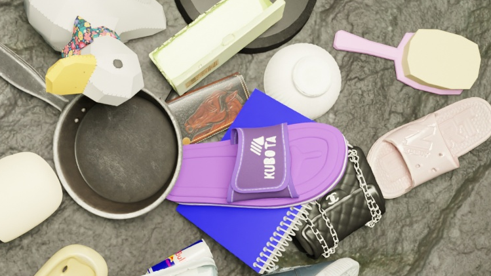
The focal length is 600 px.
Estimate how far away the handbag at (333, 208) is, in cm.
86.0
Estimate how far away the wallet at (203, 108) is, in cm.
87.3
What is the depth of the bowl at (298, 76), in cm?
88.6
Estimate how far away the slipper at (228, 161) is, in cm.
78.4
